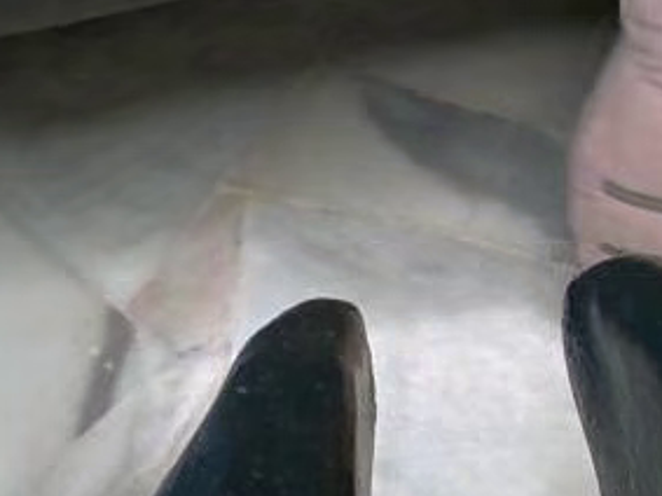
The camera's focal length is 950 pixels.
Tell me the distance from the camera to the surface at column 529, row 487. I need it in millimetres. Answer: 655
How far is the surface at column 445, row 478 from me, looking through this camera? I need it in millimetres. Answer: 665
depth from camera for the surface at column 370, row 160
I need it in millimetres. Answer: 764
Report the depth value at the surface at column 494, row 230. I need it in millimetres. Answer: 727
Length of the straight line joining the surface at column 445, row 478 and the surface at column 12, row 3? I need it in millimetres. Answer: 412
